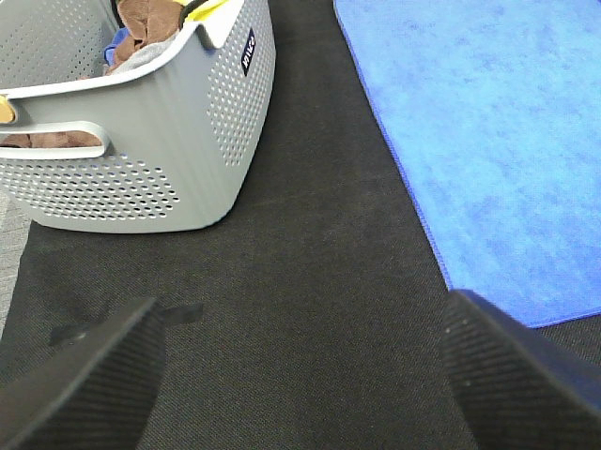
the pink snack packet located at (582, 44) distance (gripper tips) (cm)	Pink snack packet not found
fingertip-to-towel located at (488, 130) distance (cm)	43.2
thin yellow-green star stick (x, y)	Not in this picture
